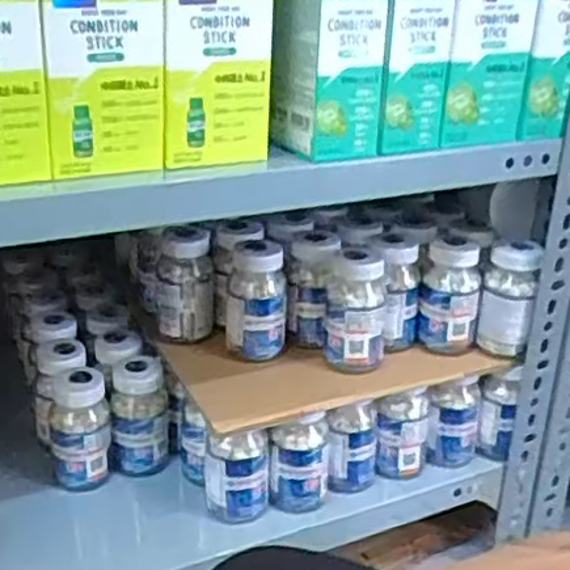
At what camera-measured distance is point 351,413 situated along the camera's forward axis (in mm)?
686

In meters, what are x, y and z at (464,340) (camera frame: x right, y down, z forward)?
(0.154, 0.047, 0.714)

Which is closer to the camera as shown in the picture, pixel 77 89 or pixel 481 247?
pixel 77 89

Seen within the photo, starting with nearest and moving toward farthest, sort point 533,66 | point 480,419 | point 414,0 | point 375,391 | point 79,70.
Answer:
point 79,70, point 414,0, point 533,66, point 375,391, point 480,419

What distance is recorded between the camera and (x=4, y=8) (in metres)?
0.431

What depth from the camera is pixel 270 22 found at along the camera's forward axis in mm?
519

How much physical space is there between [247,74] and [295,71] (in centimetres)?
3.5

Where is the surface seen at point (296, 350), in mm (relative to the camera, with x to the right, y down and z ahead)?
(10, 56, 710)

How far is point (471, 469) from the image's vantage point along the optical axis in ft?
2.443

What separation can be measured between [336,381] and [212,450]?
114 millimetres

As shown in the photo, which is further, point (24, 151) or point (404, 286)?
point (404, 286)

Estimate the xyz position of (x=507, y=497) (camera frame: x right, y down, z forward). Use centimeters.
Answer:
(20.5, 19.5, 77.4)

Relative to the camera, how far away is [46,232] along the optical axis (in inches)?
18.37

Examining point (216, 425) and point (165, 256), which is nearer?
point (216, 425)

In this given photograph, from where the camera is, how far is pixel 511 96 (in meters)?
0.600

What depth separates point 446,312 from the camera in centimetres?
70.4

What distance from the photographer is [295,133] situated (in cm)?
55.5

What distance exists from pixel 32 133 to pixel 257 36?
152 mm

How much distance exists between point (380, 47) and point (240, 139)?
0.110 meters

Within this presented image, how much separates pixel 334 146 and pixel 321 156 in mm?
11

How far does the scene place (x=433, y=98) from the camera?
57.0cm

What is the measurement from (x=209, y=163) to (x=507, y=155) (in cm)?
23.3

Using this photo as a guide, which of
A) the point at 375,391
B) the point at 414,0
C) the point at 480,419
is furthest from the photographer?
the point at 480,419
